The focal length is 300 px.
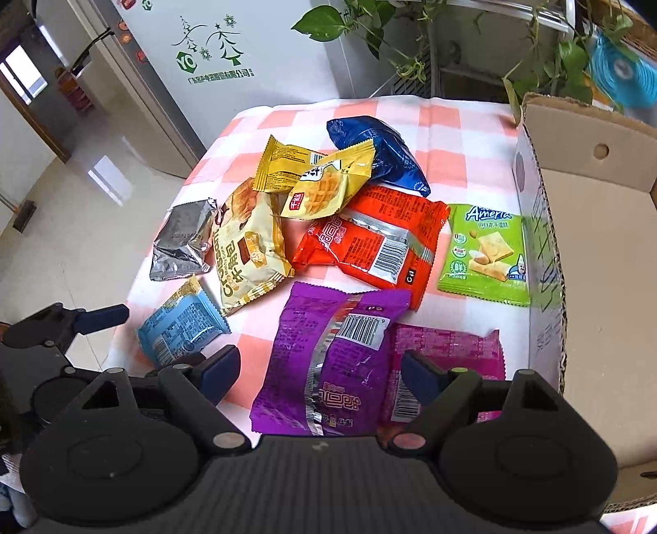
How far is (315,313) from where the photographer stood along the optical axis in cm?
20.3

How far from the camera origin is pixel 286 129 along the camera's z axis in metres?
0.374

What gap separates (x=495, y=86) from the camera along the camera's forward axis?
16.62 inches

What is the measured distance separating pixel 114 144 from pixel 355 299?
2000 mm

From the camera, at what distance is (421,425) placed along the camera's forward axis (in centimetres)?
6.2

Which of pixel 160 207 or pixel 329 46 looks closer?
pixel 329 46

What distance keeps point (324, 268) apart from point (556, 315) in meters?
0.173

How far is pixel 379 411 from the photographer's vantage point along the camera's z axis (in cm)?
17.6

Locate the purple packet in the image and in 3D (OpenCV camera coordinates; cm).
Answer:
(328,361), at (0.5, 4.6, 16.9)

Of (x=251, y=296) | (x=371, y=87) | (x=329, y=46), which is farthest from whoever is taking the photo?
(x=371, y=87)

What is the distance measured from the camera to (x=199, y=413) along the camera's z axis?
0.066 metres

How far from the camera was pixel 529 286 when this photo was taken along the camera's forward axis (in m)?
0.188

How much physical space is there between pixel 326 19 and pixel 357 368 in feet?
1.088

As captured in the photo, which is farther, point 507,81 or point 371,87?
point 371,87

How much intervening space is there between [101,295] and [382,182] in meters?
0.908

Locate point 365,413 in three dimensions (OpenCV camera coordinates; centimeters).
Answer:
(2.7, 7.7, 16.4)

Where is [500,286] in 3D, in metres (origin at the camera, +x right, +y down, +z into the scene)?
(0.129, 0.004, 0.190)

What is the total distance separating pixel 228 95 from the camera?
50.4cm
